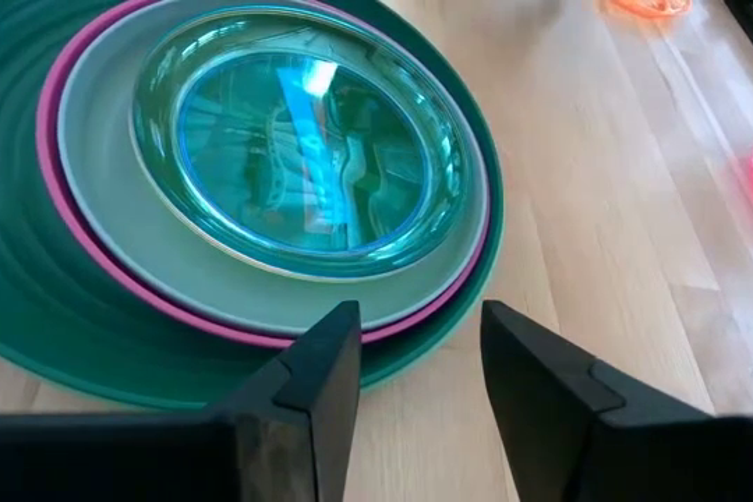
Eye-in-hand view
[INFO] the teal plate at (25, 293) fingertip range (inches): 5
